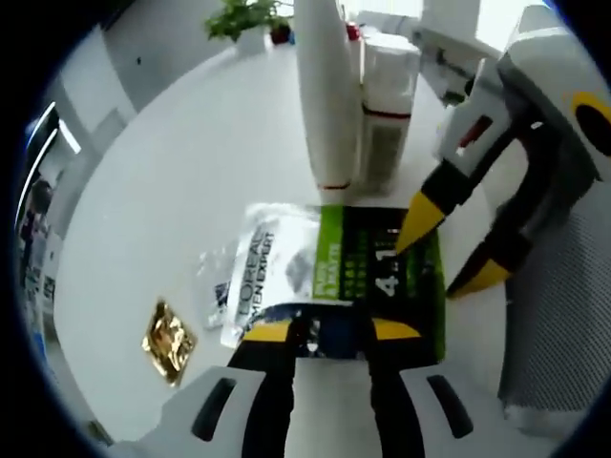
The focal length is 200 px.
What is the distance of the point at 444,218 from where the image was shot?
9.4 centimetres

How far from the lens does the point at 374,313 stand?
0.121 m

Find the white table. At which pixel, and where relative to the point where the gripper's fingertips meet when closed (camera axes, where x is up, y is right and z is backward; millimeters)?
[163, 181], offset (125, -222, -86)

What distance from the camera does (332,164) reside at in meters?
0.113

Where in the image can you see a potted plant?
[250,17]

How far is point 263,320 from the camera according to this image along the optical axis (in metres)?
0.125

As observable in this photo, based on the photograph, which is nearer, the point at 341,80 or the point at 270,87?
the point at 341,80

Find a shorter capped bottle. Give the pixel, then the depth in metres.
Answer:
(387, 105), 0.087 metres

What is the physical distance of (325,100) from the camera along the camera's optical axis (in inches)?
2.89

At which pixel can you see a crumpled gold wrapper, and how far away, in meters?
[169,341], 0.121 meters

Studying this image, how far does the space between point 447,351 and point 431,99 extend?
1.129ft

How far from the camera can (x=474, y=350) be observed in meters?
0.101

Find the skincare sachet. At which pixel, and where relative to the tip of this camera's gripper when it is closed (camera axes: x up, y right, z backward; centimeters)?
[329, 277], offset (2.2, 0.6, -1.1)

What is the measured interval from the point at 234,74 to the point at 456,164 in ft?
2.012

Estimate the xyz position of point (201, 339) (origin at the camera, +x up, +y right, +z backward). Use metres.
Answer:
(-0.082, -0.096, -0.123)

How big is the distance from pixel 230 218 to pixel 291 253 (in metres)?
0.070

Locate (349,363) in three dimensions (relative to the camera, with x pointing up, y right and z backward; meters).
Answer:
(-0.082, 0.016, -0.111)

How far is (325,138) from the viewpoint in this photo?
9.5cm

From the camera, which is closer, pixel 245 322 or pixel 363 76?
pixel 363 76

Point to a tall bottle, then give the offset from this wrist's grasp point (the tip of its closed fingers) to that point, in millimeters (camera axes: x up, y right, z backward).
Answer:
(324, 96), offset (109, 3, 53)

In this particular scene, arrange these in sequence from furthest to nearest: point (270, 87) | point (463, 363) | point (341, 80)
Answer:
point (270, 87), point (463, 363), point (341, 80)

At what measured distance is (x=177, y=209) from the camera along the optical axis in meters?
0.183

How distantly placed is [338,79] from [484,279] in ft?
0.432
